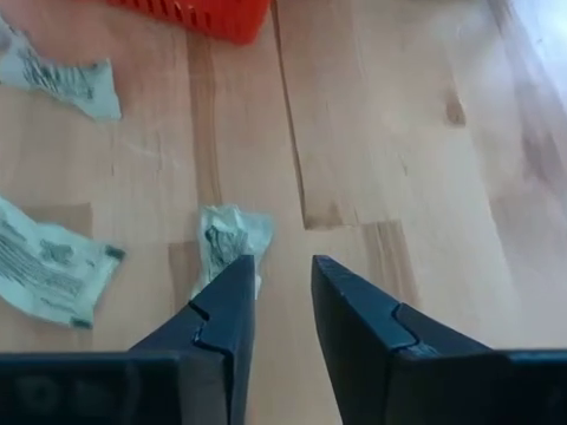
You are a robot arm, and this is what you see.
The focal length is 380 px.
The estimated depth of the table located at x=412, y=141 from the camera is 18.6 cm.
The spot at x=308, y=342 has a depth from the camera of 15.2 cm.
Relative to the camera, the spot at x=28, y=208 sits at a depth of 14.9 cm.
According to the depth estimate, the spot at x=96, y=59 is 17.2 cm from the camera.
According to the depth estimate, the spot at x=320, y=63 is 19.0 cm from the camera.
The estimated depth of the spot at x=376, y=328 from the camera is 6.9 cm.
